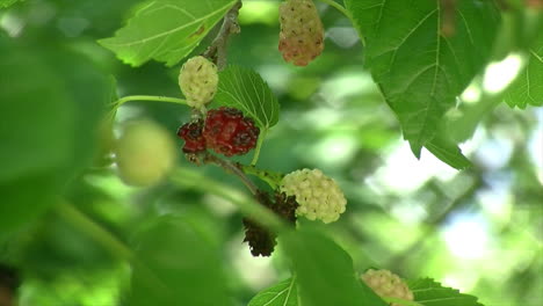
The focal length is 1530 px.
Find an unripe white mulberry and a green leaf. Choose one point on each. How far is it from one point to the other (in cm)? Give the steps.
Unripe white mulberry: pixel (315, 195), depth ≈ 39.8 cm
Green leaf: pixel (248, 95), depth ≈ 41.8 cm
Gap across the image ≈ 3.2 cm
Depth gap = 41.8 - 39.8 = 2.0 cm
Straight-line distance = √(gap across the image² + depth gap²) = √(3.2² + 2.0²) = 3.8 cm
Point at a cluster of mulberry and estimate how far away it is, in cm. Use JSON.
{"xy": [221, 132], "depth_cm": 39.4}
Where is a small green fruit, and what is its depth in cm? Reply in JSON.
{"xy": [144, 153], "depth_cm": 32.0}
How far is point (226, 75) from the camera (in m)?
0.41
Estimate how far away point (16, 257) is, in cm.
30.9
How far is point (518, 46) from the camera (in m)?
0.29
